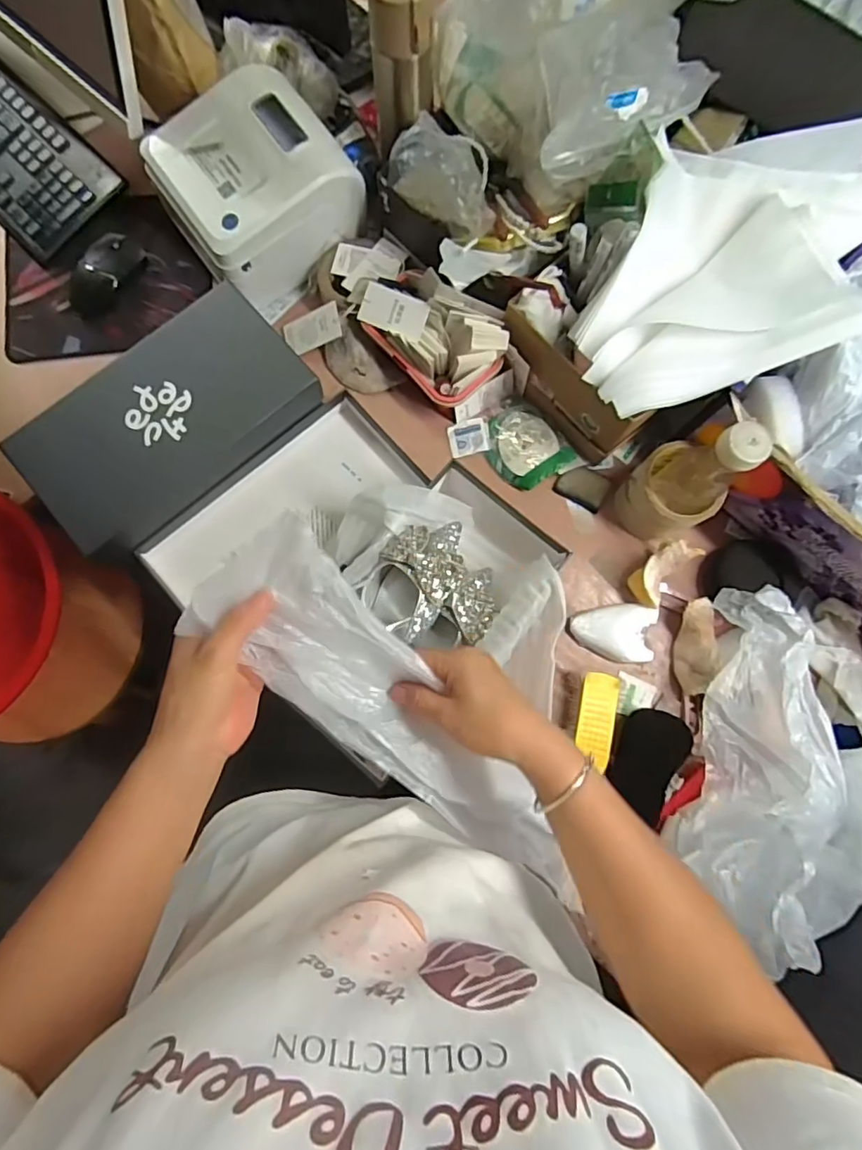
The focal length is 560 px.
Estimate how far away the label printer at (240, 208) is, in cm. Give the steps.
Endpoints: (165, 123), (298, 298)
Real size ≈ 25.7 cm
Apparent size = √((298 - 165)² + (298 - 123)²) = 220 px
Depth = focal length · real size / apparent size = 560 · 25.7 / 220 = 65.4 cm
